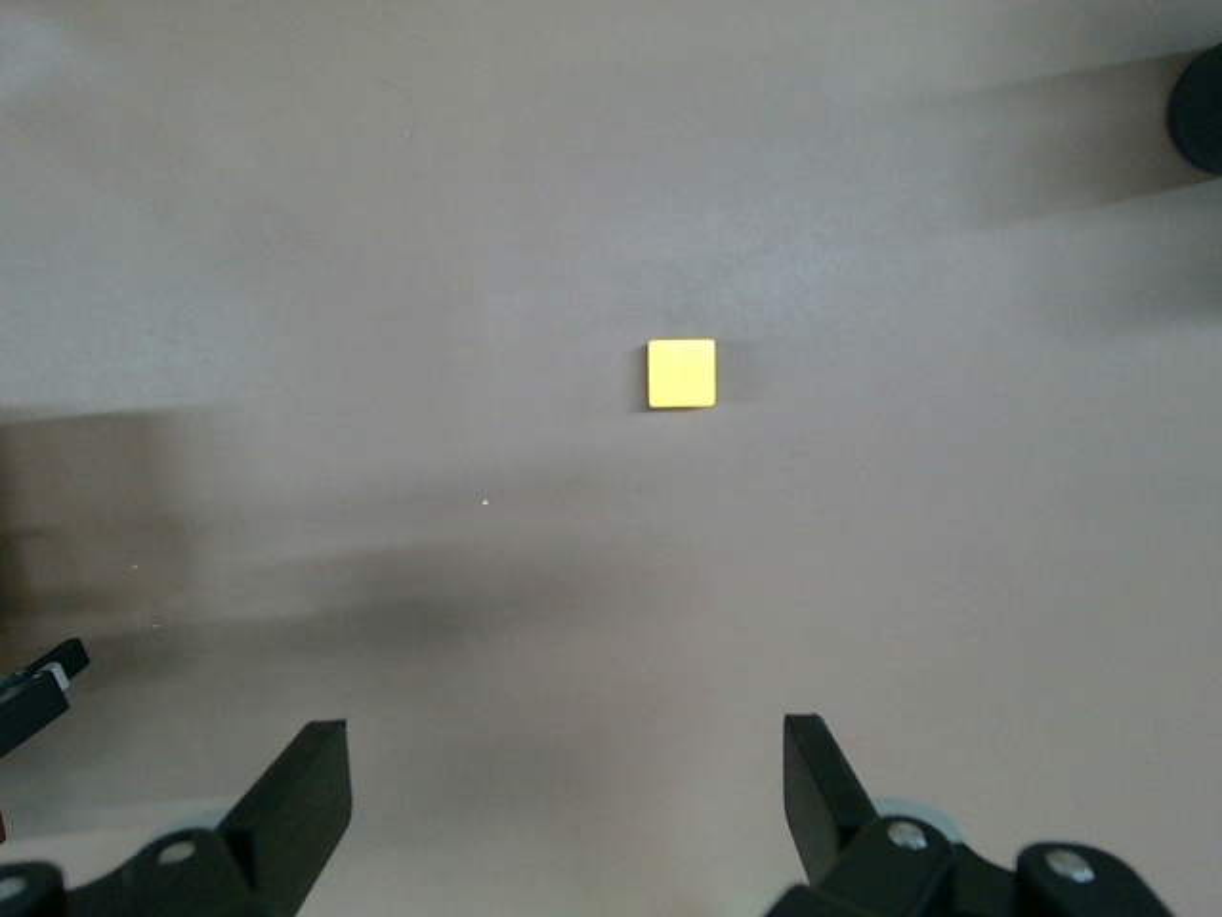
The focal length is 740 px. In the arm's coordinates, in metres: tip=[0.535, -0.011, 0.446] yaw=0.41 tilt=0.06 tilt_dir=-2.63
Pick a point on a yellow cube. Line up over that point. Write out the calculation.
Yellow cube: at (680, 363)
Spot straight below the gripper: (628, 467)
Error right in the image ≈ 0.042 m
Error up in the image ≈ 0.083 m
Image right, in the arm's axes = (cos(yaw), sin(yaw)) = (cos(0.41), sin(0.41)) = (0.917, 0.399)
Image up, in the arm's axes = (-sin(yaw), cos(yaw)) = (-0.399, 0.917)
Move = error right · image right + error up · image up = 0.042 · (0.917, 0.399) + 0.083 · (-0.399, 0.917) = (0.005, 0.093) m
Goal = tip + move = (0.535, -0.011) + (0.005, 0.093) = (0.540, 0.082) m
Length of the move = √(0.005² + 0.093²) = 0.093 m
Lined up already (within 0.02 m)? 0.093 ≥ 0.02, so no
